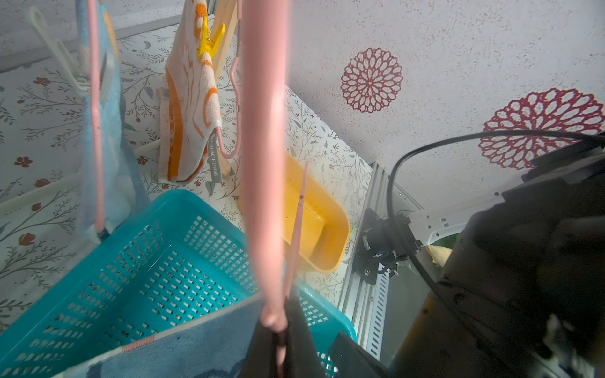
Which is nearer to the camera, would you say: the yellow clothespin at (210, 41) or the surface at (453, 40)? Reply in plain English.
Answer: The yellow clothespin at (210, 41) is nearer the lens.
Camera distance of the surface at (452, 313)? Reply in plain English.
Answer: 4.5in or so.
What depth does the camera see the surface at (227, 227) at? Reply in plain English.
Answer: 11.2in from the camera.
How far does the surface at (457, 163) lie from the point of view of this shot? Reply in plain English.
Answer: Roughly 27.8in from the viewpoint.
